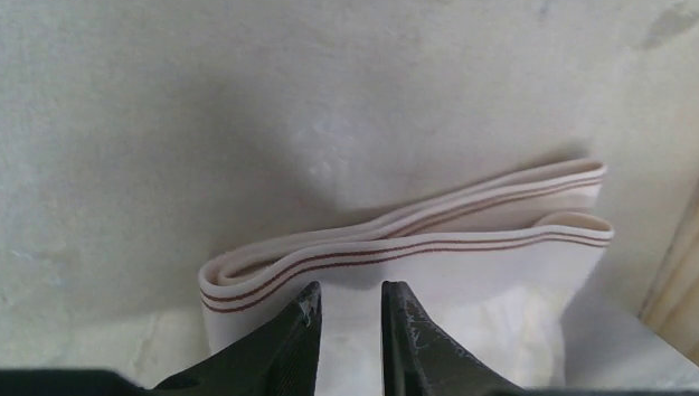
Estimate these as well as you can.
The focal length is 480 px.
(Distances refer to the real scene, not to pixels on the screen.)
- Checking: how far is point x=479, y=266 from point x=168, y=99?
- 5.0 in
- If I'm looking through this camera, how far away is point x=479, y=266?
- 7.4 in
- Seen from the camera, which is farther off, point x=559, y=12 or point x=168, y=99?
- point x=559, y=12
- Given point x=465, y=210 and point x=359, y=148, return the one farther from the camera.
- point x=465, y=210
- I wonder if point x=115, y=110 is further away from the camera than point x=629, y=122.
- nope
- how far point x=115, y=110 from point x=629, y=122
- 7.2 in
